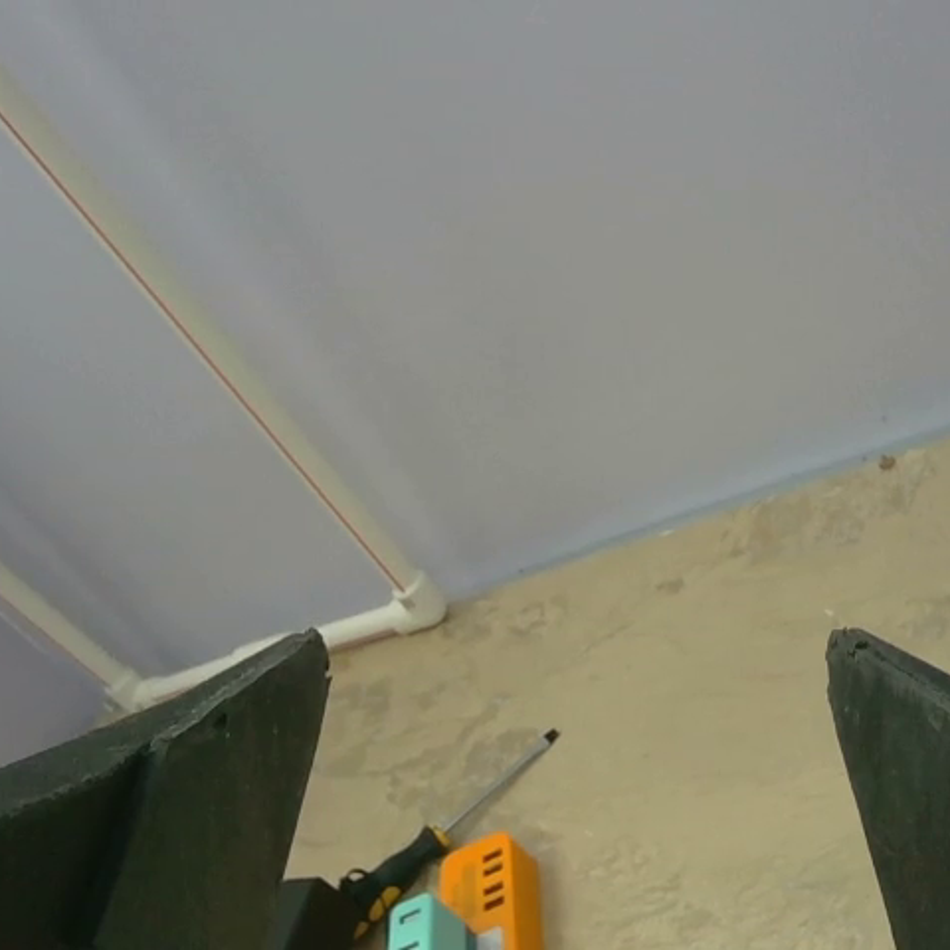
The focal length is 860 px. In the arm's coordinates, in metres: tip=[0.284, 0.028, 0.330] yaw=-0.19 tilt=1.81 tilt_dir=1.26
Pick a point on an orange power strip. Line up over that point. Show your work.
Orange power strip: at (487, 875)
Going straight down, the gripper lands: below the image
Error right in the image ≈ -0.211 m
Error up in the image ≈ 0.190 m
Image right, in the arm's axes = (cos(yaw), sin(yaw)) = (cos(-0.19), sin(-0.19)) = (0.982, -0.189)
Image up, in the arm's axes = (-sin(yaw), cos(yaw)) = (0.189, 0.982)
Move = error right × image right + error up × image up = -0.211 × (0.982, -0.189) + 0.190 × (0.189, 0.982) = (-0.171, 0.226) m
New position = tip + move = (0.284, 0.028) + (-0.171, 0.226) = (0.113, 0.254) m
Length of the move = √((-0.171)² + 0.226²) = 0.283 m
Lined up to begin with (within 0.02 m)? 0.283 ≥ 0.02, so no
